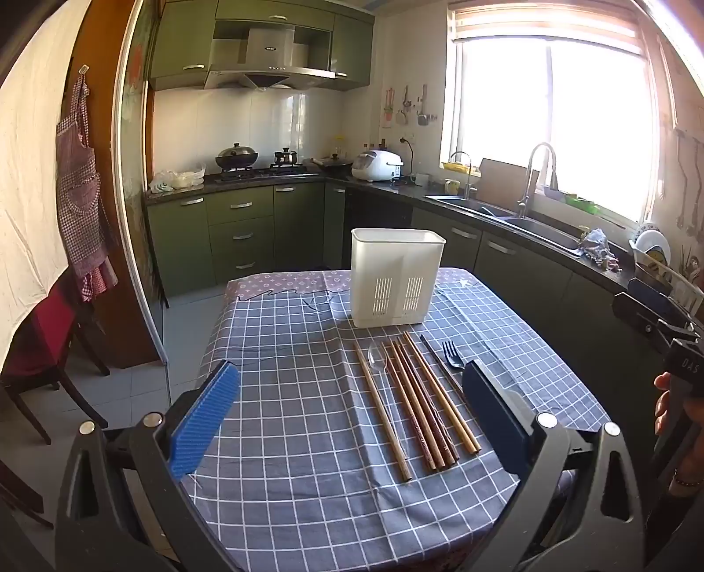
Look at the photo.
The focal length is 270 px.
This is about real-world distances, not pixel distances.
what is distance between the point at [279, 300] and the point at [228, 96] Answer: approximately 6.8 feet
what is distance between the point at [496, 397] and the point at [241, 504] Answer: approximately 0.9 feet
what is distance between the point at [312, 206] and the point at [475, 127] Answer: approximately 4.3 feet
